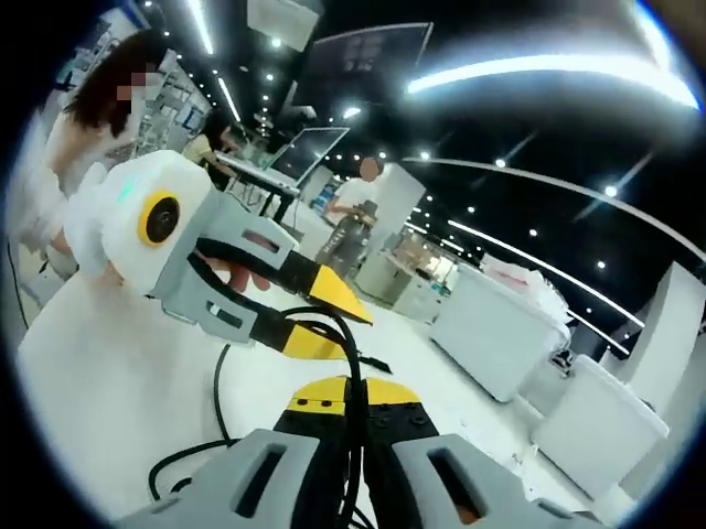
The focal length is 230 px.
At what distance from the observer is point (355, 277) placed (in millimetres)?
4252

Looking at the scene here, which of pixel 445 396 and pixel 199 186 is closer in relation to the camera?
pixel 199 186

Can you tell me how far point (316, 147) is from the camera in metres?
0.676

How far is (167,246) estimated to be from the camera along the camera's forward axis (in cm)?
8.4

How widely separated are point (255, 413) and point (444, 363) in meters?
0.562

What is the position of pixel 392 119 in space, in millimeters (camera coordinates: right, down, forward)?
(499, -2584, 3525)

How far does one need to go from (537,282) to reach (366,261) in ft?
11.798

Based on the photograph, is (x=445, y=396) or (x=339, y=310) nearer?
(x=339, y=310)

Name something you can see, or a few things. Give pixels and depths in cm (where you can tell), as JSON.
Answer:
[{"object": "monitor", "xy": [303, 149], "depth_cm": 72.2}, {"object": "cable", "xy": [349, 342]}]

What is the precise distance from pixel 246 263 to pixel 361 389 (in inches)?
4.07

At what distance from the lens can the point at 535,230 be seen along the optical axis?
357.5cm

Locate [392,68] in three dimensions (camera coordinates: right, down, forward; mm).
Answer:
(84, -587, 508)

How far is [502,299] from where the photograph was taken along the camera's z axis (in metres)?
0.581

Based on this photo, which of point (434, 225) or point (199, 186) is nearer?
point (199, 186)

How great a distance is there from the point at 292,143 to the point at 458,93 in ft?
8.287

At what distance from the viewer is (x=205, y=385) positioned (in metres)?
0.160

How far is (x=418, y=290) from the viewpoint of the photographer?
308.7 cm

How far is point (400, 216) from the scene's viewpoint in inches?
201.83
